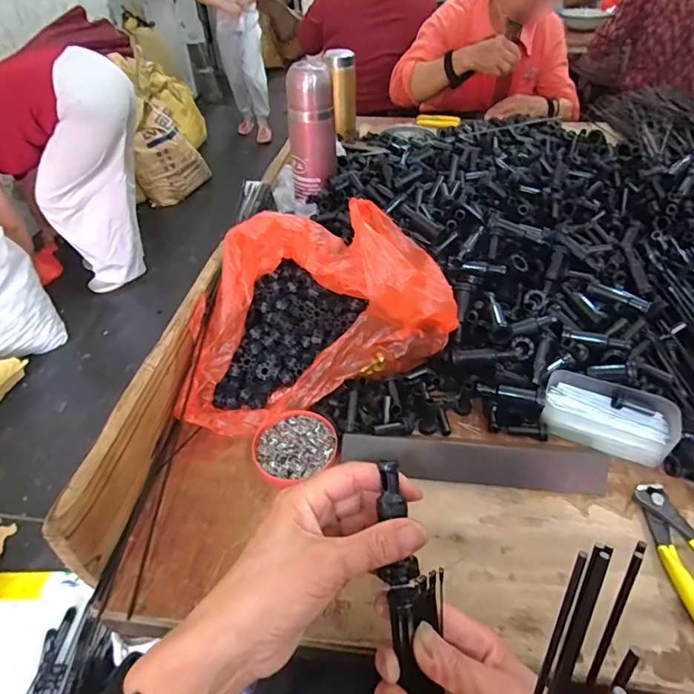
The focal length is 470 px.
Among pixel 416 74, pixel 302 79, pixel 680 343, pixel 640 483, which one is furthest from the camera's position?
pixel 416 74

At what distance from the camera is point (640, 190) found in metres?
0.672

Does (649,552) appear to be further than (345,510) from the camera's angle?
Yes

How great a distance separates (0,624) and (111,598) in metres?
1.054

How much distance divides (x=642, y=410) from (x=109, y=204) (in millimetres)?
1885

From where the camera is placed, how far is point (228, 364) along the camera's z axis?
0.500 meters

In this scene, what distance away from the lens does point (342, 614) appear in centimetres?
35.8

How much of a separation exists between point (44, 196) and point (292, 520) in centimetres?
187.5

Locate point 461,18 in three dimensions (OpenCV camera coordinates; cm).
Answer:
(30.3, -86.8, 124.5)

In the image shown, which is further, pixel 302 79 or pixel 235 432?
pixel 302 79

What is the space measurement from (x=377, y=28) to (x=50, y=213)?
1355 millimetres

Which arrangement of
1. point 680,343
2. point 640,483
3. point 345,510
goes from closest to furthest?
point 345,510, point 640,483, point 680,343

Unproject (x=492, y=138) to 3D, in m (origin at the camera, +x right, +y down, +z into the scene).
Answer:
(0.220, -0.315, 0.709)

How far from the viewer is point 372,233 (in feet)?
1.394

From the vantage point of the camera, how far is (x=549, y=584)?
373 millimetres

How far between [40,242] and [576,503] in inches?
103.69

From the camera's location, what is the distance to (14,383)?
1.630m

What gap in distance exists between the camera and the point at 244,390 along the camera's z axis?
505mm

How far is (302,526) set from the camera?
26.6 cm

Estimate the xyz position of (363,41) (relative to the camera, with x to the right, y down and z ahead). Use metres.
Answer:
(0.060, -1.091, 1.682)

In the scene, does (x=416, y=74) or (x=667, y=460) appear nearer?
(x=667, y=460)

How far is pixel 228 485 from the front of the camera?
1.450 ft

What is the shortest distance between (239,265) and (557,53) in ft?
4.311
